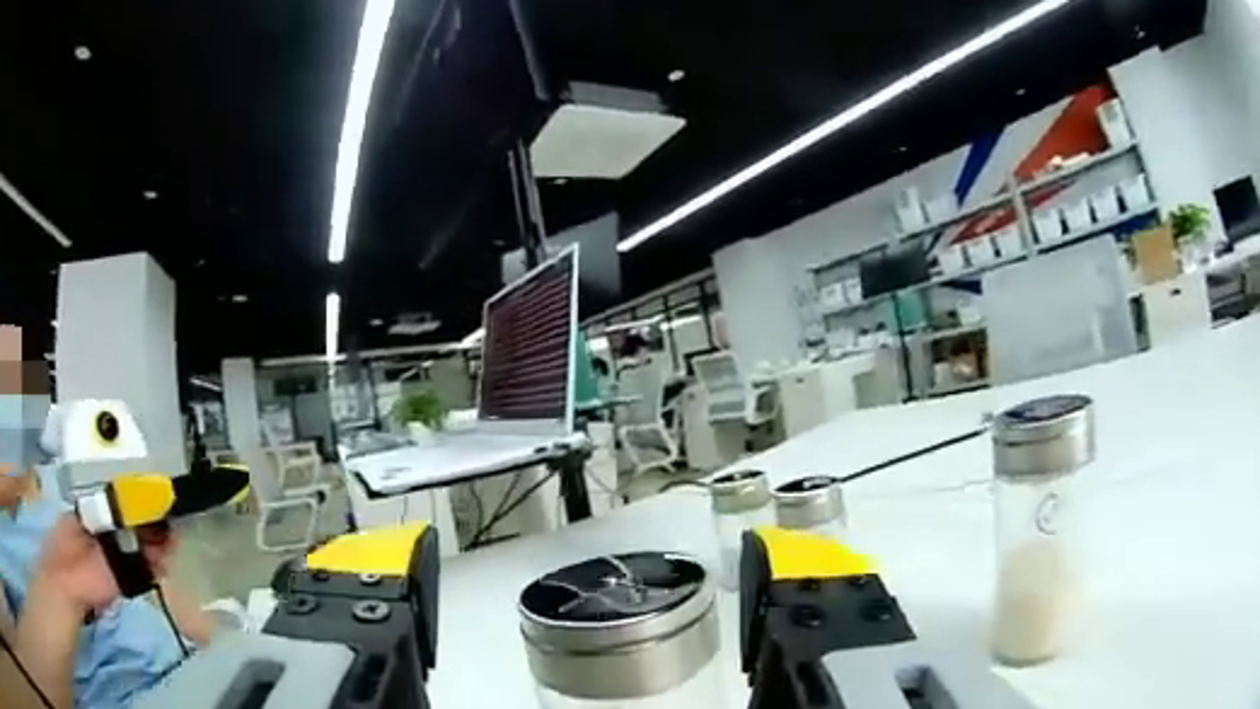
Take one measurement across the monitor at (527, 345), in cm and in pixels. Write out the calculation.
True span: about 22.7 cm
Edge pixels: (525, 423), (530, 273)
Span in pixels = sqrt((530 - 525)^2 + (423 - 273)^2) = 150 px
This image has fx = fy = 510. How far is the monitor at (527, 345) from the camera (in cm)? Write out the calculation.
Depth = focal length * true span / span in pixels = 510 * 22.7 / 150 = 77.2 cm
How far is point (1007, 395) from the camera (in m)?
0.68
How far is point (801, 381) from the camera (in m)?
3.31
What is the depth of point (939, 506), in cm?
36.4
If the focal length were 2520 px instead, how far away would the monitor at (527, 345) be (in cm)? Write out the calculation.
Depth = focal length * true span / span in pixels = 2520 * 22.7 / 150 = 381.4 cm
